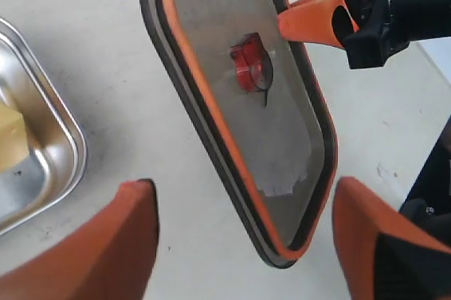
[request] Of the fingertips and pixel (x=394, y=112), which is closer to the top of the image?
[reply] pixel (x=394, y=112)
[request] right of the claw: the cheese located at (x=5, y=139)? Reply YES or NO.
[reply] NO
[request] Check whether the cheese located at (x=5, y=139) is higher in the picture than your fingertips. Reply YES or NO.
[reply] YES
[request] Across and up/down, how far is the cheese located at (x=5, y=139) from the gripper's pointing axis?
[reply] left: 0.158m and down: 0.042m
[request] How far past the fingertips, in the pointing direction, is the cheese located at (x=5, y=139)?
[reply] 0.136m
